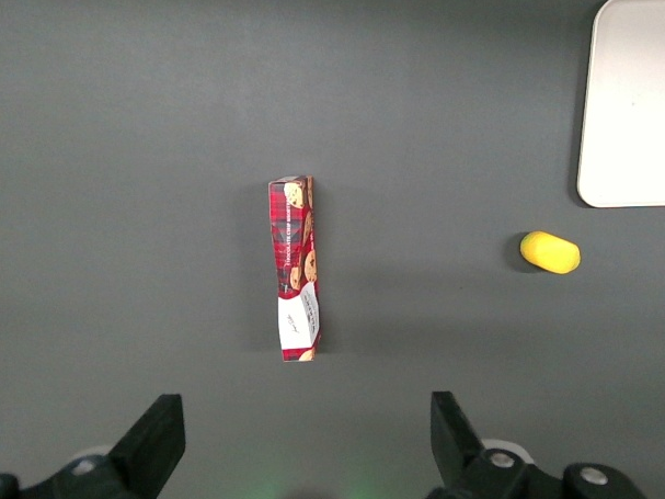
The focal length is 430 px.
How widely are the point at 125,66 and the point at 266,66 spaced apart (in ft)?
0.60

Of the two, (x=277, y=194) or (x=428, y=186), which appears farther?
(x=428, y=186)

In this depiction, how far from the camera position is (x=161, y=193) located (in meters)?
0.59

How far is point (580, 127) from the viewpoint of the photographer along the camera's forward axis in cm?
57.2

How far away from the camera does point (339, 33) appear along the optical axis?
0.55m

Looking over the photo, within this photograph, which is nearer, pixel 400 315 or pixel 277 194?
pixel 277 194

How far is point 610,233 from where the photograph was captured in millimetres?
602

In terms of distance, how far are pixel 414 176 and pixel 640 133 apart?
312 mm

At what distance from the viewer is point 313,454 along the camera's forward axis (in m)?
0.68

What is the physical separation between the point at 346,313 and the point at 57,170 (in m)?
0.45

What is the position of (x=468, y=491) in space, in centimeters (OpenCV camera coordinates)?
(2.9, 5.2, 8.9)

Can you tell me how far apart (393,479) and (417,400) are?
14.6 centimetres

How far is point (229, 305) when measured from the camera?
63.2cm

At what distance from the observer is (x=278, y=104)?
567mm

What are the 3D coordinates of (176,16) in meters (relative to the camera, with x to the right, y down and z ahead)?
(-0.196, -0.292, 0.538)

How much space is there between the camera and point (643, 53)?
55.7 cm

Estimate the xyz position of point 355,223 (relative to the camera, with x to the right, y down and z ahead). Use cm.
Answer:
(3.3, -3.7, 60.6)

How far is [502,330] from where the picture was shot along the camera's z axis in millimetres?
639

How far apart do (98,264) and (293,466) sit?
1.430 feet

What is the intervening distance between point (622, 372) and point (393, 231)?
423mm
